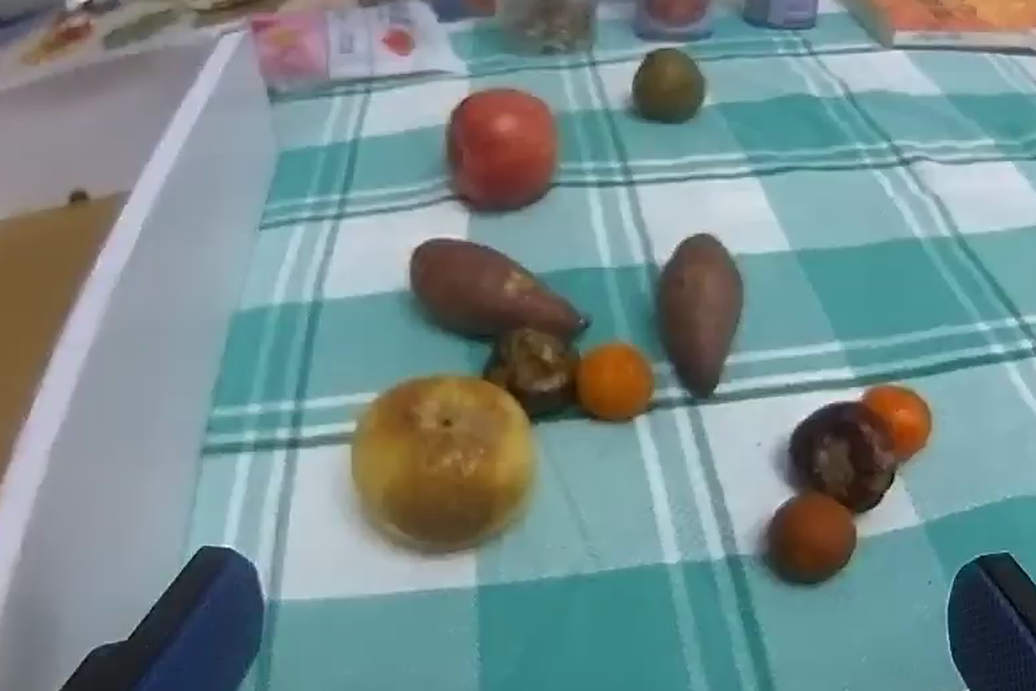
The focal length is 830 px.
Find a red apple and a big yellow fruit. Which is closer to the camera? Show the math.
Red apple: pixel (503, 136), depth ≈ 43.7 cm
Big yellow fruit: pixel (444, 459), depth ≈ 27.4 cm
Depths: 27.4 < 43.7
Answer: big yellow fruit
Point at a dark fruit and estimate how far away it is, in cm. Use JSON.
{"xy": [839, 446], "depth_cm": 30.0}
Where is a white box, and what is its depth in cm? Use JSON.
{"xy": [92, 124], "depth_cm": 47.6}
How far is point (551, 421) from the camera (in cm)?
34.8
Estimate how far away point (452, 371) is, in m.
0.37
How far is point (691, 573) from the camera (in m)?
0.29
